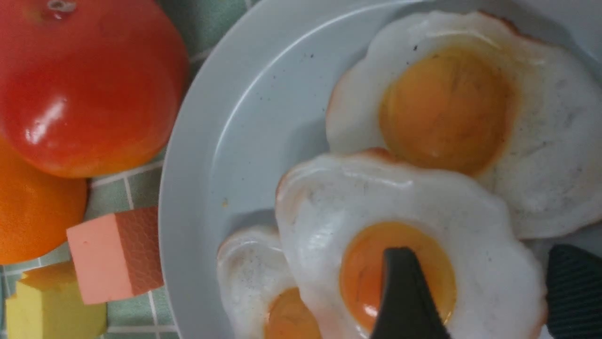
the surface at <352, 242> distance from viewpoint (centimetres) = 14.0
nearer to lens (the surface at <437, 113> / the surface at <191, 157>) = surface at <437, 113>
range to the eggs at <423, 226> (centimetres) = 12.8
